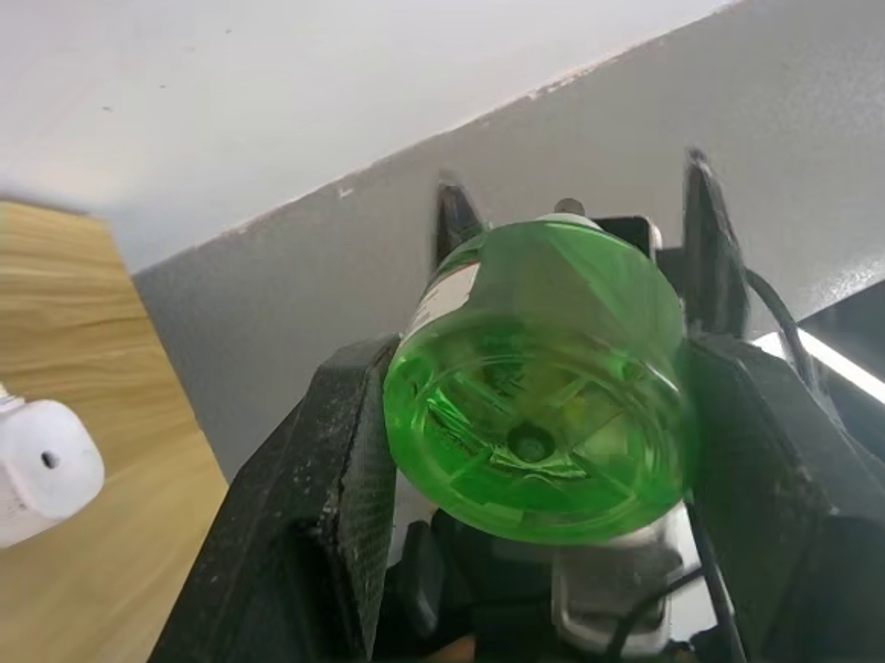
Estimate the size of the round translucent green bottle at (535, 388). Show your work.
Real size ≈ 4.9 cm
Edges: (518, 224), (552, 541)
Size in pixels = √((552 − 518)² + (541 − 224)²) = 319 px
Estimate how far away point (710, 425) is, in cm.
8.1
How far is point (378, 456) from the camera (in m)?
0.080
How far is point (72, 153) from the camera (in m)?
0.377
